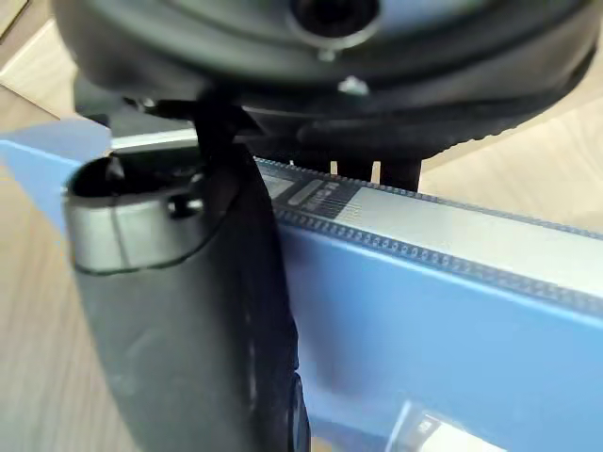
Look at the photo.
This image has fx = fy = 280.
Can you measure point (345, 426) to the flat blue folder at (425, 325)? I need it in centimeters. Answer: Approx. 8.5 centimeters
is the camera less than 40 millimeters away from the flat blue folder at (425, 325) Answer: No
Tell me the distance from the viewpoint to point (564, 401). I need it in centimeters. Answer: Approx. 7.8 centimeters
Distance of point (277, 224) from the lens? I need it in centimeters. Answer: Approx. 6.9 centimeters
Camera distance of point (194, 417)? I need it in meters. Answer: Approx. 0.053 meters
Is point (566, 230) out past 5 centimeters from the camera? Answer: Yes
